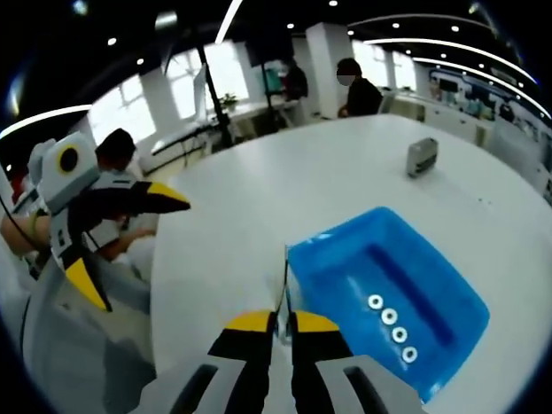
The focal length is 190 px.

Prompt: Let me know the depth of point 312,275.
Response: 18.6 cm

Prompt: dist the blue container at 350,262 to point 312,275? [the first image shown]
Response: 4.6 cm

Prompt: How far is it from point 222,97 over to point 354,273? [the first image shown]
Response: 318.8 cm

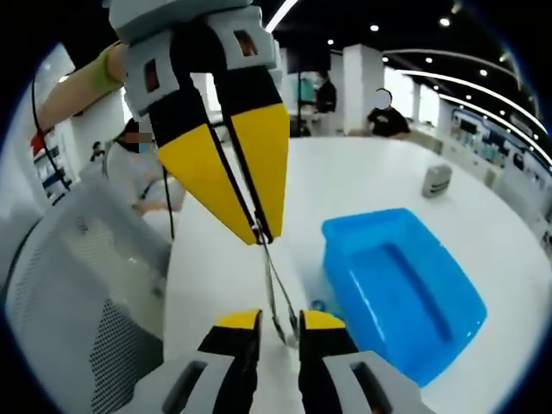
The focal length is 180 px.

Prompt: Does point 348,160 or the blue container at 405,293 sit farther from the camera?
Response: point 348,160

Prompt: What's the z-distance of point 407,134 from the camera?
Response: 127.1 cm

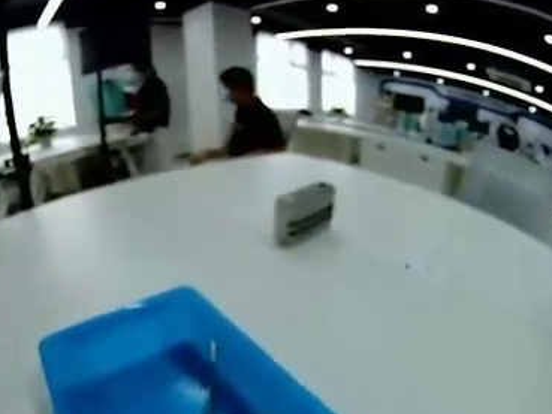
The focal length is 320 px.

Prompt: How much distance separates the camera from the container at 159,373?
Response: 20.1 cm

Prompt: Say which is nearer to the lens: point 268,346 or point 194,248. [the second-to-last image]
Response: point 268,346

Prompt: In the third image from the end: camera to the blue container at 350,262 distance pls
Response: 19.3 cm

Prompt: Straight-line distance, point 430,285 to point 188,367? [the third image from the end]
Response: 19.6 cm

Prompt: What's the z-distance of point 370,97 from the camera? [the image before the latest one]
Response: 266.9 cm

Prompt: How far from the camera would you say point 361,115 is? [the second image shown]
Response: 291.4 cm

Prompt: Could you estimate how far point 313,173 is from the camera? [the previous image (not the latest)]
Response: 39.9 cm

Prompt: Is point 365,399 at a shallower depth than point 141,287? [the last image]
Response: yes

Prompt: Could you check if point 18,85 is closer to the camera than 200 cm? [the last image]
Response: no

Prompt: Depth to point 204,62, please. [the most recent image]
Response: 354.5 cm

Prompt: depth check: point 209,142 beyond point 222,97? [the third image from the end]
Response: no

